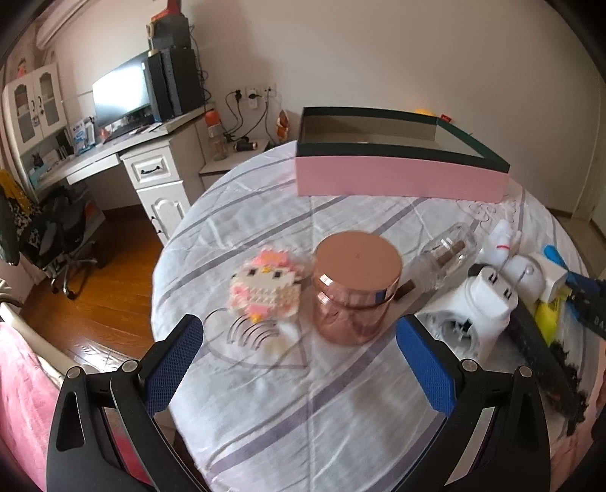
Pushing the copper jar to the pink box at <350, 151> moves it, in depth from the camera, farther
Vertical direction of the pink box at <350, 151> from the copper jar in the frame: up
